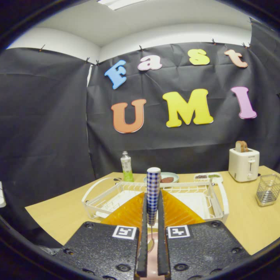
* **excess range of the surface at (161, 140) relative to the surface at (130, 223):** 34.4 inches
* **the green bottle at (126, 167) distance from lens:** 27.8 inches
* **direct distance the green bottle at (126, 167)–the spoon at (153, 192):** 24.2 inches
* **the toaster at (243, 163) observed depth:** 17.0 inches
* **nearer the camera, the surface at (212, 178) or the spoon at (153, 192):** The spoon at (153, 192)
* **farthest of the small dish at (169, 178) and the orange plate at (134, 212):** The small dish
